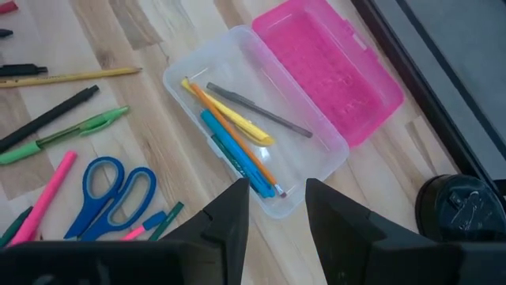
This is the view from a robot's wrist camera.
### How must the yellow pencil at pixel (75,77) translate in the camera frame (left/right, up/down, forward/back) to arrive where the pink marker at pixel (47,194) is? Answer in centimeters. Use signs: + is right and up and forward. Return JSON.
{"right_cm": -0.3, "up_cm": -13.0, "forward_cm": -3.7}

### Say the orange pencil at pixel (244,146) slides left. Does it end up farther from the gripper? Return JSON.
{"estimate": true}

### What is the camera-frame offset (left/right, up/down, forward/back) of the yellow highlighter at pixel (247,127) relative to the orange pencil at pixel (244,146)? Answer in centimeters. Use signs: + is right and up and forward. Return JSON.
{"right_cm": 0.3, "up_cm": 2.4, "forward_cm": 0.3}

